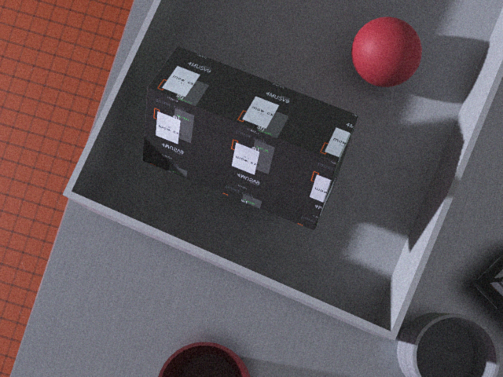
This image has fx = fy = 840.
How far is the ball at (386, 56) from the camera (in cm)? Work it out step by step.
True size ≈ 6.5 cm
Endpoints: (386, 16), (386, 86)
Size in the image = 86 - 16 = 70 px
Depth = focal length · true size / size in the image = 840 · 6.5 / 70 = 78.0 cm
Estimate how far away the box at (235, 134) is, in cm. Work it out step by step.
True size ≈ 16.8 cm
Endpoints: (146, 100), (338, 173)
Size in the image = √((338 - 146)² + (173 - 100)²) = 205 px
Depth = focal length · true size / size in the image = 840 · 16.8 / 205 = 68.8 cm
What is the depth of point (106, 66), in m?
1.470
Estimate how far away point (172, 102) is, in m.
0.681
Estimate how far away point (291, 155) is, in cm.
67.3
